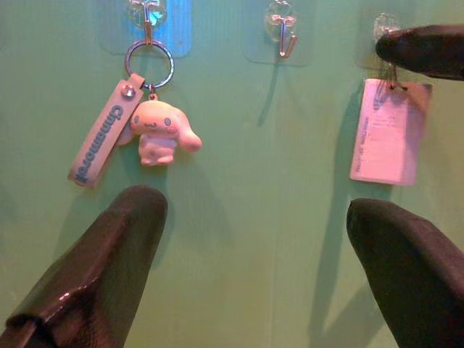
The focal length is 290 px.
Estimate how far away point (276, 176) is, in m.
0.218
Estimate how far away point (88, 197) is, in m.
0.178
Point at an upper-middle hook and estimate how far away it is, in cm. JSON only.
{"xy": [282, 40], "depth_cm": 19.9}
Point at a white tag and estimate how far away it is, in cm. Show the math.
Pixel: (387, 130)
Opposite edges: (382, 182), (396, 89)
Size in pixels = √((396 − 382)² + (182 − 89)²) = 94 px
Real size ≈ 7.5 cm
Depth = focal length × real size / size in pixels = 290 × 7.5 / 94 = 23.1 cm
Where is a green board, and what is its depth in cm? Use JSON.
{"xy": [239, 218], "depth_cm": 21.6}
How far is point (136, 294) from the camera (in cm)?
7.8
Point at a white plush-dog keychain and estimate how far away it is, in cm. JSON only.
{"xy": [156, 130], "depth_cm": 16.5}
